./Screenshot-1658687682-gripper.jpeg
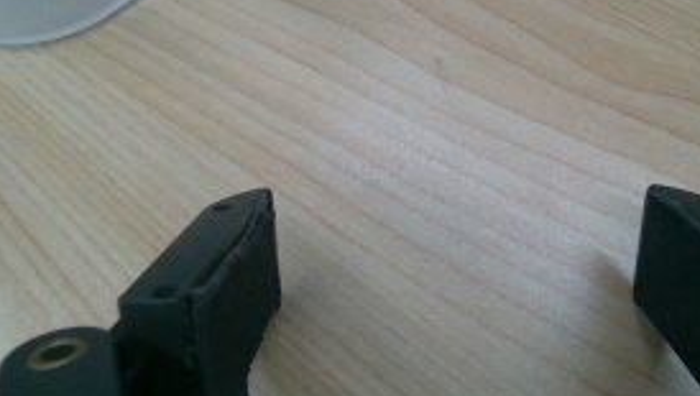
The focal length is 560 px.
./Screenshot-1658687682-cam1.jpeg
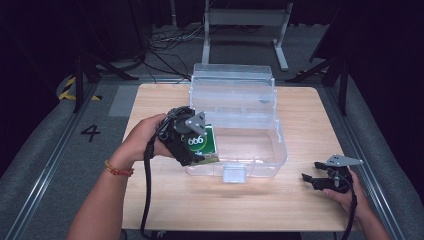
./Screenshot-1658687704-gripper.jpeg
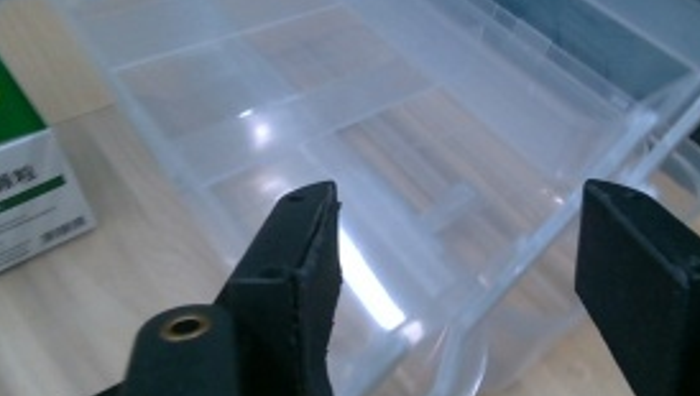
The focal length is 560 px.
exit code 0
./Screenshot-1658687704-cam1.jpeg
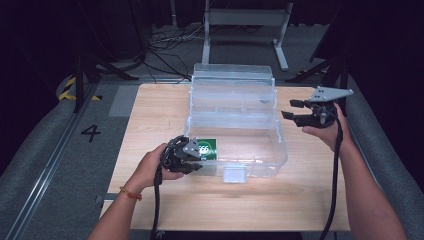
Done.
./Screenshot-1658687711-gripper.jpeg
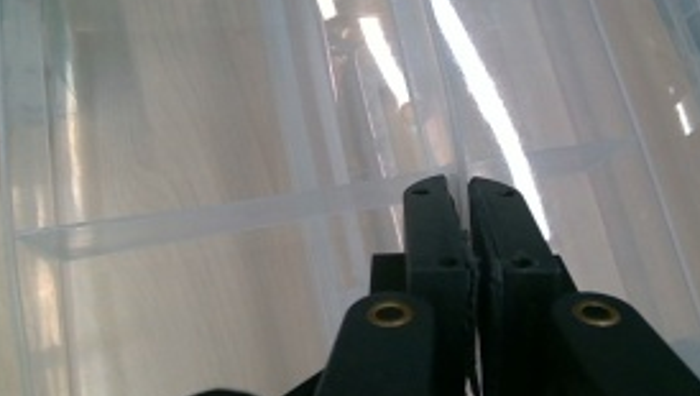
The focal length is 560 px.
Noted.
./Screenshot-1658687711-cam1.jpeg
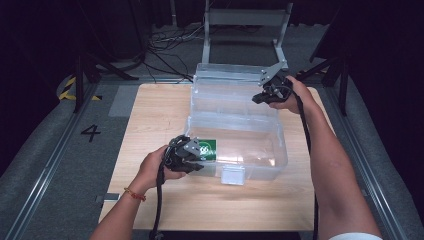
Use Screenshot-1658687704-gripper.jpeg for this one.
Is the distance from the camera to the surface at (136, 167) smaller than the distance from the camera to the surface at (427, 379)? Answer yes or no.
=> no
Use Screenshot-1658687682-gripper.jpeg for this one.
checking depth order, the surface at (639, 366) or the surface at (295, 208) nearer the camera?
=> the surface at (639, 366)
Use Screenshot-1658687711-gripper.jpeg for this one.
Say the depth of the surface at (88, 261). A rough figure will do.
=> 25 centimetres
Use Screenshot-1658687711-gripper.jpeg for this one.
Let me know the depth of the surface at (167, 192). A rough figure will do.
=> 26 centimetres
